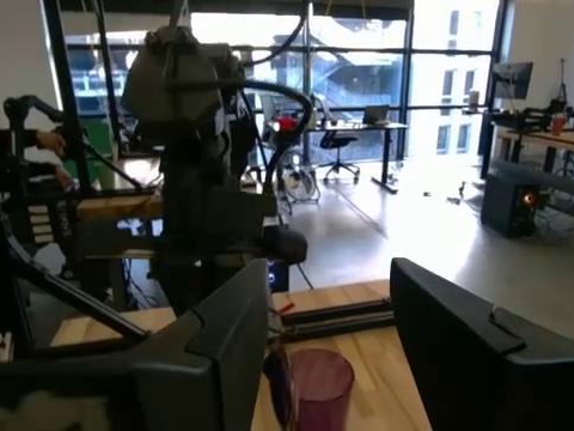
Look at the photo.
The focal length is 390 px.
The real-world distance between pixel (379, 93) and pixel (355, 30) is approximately 2.7 ft.
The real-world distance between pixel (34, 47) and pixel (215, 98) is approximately 13.3 ft.
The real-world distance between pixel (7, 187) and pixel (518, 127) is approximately 12.9 ft.
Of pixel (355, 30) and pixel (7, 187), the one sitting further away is pixel (355, 30).
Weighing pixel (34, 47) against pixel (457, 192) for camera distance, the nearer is pixel (34, 47).
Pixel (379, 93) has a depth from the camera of 16.4 ft.
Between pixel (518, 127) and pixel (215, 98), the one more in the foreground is pixel (215, 98).
